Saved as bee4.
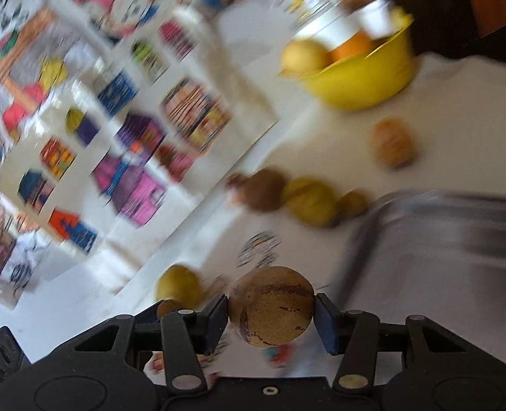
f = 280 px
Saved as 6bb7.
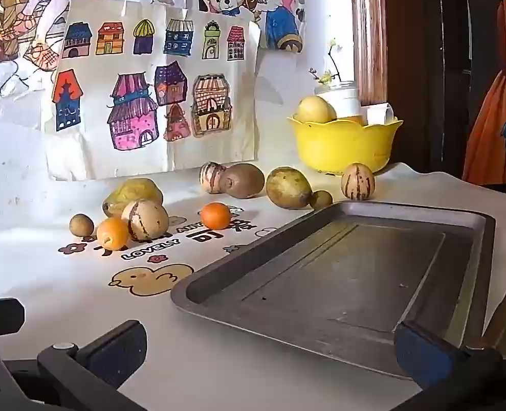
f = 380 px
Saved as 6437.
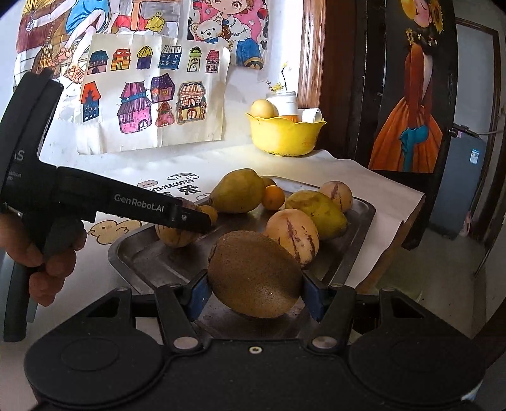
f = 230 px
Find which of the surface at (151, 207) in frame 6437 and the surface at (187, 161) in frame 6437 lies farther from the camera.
the surface at (187, 161) in frame 6437
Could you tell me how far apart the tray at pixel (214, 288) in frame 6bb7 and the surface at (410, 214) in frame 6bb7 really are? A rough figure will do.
259 mm
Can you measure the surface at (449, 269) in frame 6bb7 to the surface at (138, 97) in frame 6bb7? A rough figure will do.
461 mm
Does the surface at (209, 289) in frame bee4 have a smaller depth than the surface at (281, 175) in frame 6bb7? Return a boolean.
true
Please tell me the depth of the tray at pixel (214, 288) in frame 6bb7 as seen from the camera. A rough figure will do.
285 mm
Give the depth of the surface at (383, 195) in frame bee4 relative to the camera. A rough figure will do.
259 mm
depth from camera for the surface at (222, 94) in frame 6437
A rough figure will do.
550 mm
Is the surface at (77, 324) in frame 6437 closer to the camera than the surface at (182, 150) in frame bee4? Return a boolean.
true
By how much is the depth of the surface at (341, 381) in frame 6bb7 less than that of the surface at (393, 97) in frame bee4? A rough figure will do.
178 mm
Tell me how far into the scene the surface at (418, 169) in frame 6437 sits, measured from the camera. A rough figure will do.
995 mm
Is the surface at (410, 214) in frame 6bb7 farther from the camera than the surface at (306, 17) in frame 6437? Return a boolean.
false
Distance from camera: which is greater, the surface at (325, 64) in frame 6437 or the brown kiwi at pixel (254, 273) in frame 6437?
the surface at (325, 64) in frame 6437
